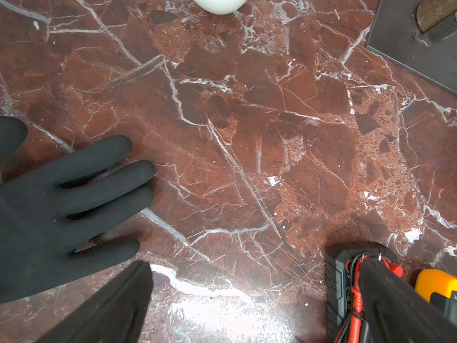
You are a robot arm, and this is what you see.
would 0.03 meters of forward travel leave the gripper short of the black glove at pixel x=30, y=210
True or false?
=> True
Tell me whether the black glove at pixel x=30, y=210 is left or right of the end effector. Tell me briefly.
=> Left, I think.
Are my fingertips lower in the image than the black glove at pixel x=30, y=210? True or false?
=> True.
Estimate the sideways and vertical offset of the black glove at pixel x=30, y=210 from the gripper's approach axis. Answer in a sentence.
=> Move the gripper 0.177 meters to the left and 0.031 meters down.
